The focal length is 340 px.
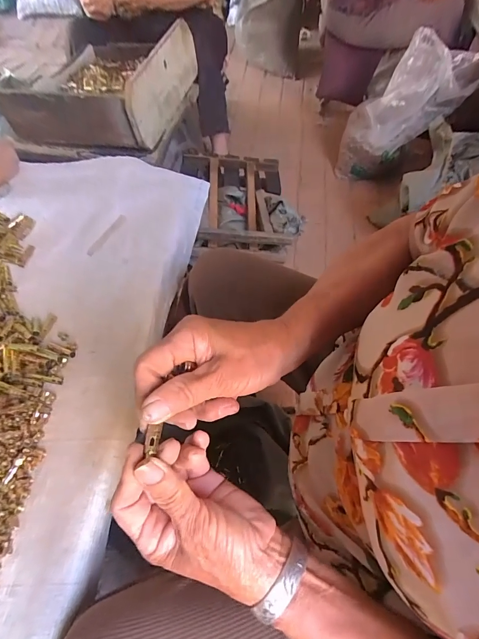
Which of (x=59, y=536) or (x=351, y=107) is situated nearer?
(x=59, y=536)

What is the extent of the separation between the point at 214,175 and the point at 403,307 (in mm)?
962

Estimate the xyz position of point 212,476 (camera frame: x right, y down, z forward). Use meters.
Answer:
(-0.020, 0.131, 0.267)

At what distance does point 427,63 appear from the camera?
51.64 inches

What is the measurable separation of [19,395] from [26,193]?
0.39m

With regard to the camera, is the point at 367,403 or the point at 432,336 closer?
the point at 432,336

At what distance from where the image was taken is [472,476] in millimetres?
151

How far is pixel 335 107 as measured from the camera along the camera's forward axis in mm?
1792

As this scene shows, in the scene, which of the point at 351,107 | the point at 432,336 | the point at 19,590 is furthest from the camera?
the point at 351,107

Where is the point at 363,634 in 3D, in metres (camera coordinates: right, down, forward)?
(0.086, 0.218, 0.206)

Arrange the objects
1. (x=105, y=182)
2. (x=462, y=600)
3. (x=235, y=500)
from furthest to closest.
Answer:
(x=105, y=182) → (x=235, y=500) → (x=462, y=600)

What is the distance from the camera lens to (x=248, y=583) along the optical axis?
211 mm

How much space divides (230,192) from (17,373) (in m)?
0.78

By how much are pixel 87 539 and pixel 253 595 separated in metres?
0.19

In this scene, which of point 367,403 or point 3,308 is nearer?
point 367,403

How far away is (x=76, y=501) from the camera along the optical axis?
1.105 feet

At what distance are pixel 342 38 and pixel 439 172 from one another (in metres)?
0.84

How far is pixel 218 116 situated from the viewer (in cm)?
137.3

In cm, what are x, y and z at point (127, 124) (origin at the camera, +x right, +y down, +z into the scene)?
(-26.1, -46.2, 88.9)

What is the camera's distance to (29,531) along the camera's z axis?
1.069ft

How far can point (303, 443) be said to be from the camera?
364 mm

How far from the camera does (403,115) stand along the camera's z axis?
1370mm

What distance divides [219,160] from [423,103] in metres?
0.89
